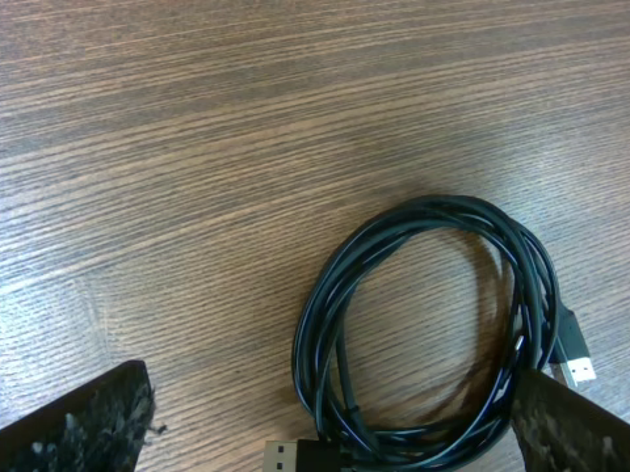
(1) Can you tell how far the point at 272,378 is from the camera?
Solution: Around 7.2 in.
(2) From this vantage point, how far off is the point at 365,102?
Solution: Around 7.6 in.
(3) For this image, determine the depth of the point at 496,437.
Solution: Around 7.5 in.
